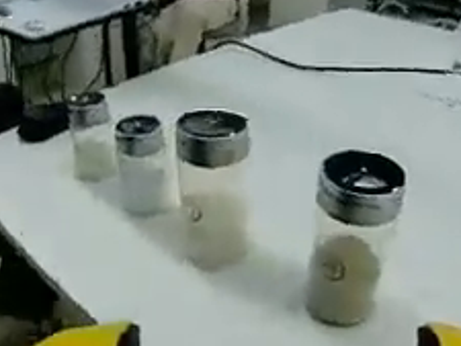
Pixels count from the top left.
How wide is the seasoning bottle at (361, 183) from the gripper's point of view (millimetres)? About 45 millimetres.
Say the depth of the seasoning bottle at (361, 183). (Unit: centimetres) Maybe 25.0 centimetres.
